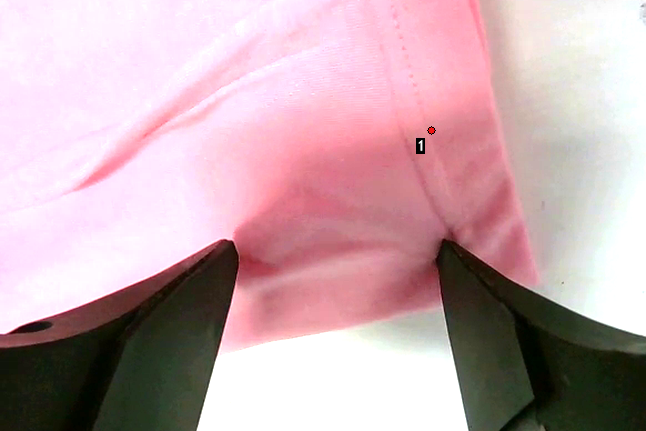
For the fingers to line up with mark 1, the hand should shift 1.1 inches right.
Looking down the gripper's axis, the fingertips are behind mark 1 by 0.7 inches.
